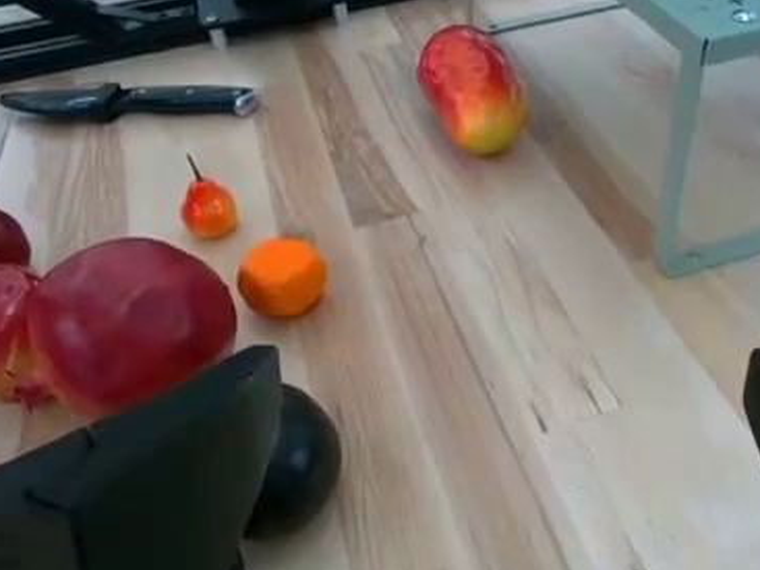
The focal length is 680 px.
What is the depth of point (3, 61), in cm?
54.0
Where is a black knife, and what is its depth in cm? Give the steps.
Position in the image: (100, 102)
Opposite edges: (1, 102), (257, 102)
Apparent size = 257 − 1 = 256 px
Actual size ≈ 19.8 cm
Depth = focal length × actual size ÷ apparent size = 680 × 19.8 ÷ 256 = 52.6 cm
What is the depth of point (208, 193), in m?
0.383
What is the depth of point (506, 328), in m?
0.335
